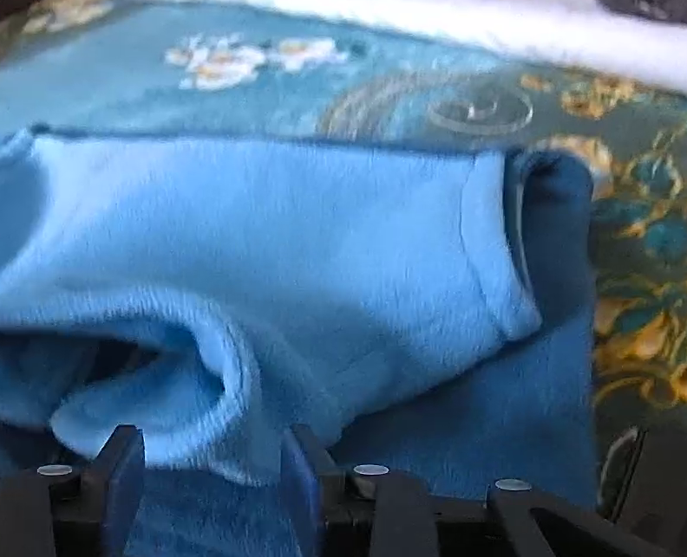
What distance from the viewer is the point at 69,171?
351 millimetres

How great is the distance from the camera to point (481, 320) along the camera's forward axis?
0.24 metres

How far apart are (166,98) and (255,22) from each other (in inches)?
8.46

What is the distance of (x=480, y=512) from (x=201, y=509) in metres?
0.15

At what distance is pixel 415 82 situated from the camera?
535 millimetres

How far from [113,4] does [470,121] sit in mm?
714

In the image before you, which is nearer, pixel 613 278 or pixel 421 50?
pixel 613 278

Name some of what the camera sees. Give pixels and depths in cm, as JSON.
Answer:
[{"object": "garment", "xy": [222, 239], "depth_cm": 29.2}]

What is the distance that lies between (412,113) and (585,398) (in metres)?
0.32

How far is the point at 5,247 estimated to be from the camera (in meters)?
0.31

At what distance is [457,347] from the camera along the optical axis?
23.8 centimetres

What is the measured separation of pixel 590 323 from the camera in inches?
9.94

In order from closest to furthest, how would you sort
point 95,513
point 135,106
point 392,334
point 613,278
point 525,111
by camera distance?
point 95,513, point 392,334, point 613,278, point 525,111, point 135,106

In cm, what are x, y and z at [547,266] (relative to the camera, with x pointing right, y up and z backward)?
(9.2, 0.6, -28.0)

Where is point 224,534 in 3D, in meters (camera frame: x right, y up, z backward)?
(-0.039, -0.090, -0.213)

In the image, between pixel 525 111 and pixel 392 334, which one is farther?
pixel 525 111

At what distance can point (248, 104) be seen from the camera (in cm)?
54.1

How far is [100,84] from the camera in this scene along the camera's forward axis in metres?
0.64
